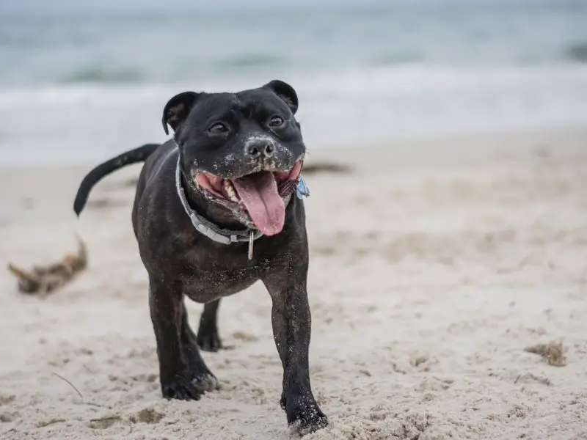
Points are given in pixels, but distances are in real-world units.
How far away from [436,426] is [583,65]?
64.3ft

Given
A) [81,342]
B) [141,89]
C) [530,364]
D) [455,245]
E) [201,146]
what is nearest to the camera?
[201,146]

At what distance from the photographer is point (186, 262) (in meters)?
3.94

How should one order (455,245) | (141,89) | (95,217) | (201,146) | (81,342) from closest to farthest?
(201,146) < (81,342) < (455,245) < (95,217) < (141,89)

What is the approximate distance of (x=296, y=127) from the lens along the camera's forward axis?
149 inches

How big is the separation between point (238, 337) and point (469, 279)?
1.93 m

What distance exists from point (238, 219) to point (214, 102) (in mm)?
586

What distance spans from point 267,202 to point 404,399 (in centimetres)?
128

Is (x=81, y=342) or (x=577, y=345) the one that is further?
(x=81, y=342)

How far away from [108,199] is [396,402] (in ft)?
20.1

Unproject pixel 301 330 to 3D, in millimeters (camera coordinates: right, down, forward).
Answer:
(41, 537, 3893)

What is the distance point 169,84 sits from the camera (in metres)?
21.0

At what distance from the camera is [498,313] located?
537 cm

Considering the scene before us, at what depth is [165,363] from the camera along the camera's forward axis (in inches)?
170

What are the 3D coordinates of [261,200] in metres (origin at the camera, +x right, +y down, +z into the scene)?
(-0.14, -0.09, 3.51)

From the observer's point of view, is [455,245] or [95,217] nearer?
[455,245]

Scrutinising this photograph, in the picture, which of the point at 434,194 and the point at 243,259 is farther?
the point at 434,194

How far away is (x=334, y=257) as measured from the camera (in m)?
7.22

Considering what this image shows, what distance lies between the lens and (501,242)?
713 centimetres

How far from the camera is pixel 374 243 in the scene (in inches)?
294

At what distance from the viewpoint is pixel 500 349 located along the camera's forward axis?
4703 mm

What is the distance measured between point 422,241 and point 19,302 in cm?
355

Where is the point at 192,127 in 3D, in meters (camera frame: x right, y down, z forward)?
(-0.47, -0.44, 3.75)
